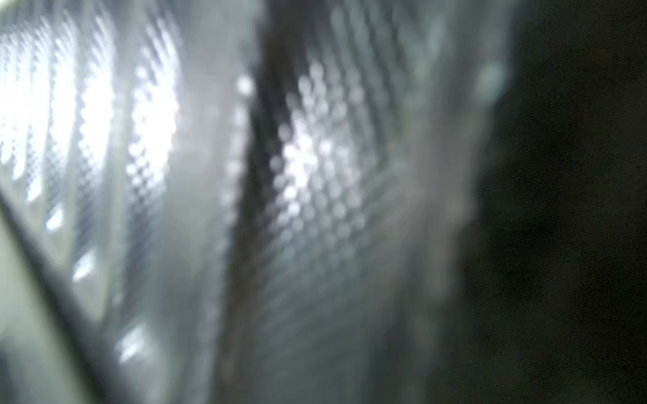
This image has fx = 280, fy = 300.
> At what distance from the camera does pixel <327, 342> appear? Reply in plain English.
That's 12.6 cm.
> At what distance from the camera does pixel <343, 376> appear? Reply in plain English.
That's 7.4 cm.
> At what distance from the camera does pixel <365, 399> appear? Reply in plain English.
That's 11.2 cm.
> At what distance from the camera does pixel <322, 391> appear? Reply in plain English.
That's 7.0 cm.
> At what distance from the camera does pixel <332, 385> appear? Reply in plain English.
That's 7.2 cm.
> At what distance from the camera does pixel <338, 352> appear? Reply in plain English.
That's 8.2 cm.
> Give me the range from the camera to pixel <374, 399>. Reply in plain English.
Around 11.0 cm.
